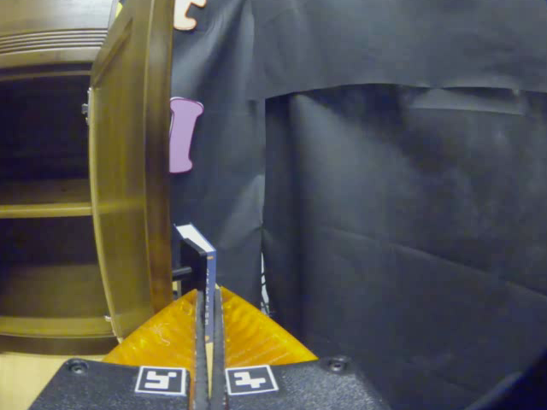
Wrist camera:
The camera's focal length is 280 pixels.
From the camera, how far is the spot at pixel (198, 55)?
35.3 in
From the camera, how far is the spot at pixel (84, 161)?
20.9 in
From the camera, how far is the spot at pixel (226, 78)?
39.2 in
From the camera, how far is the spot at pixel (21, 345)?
12.3 in
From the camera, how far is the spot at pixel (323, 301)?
29.1 in
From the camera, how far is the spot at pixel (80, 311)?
17.6 in
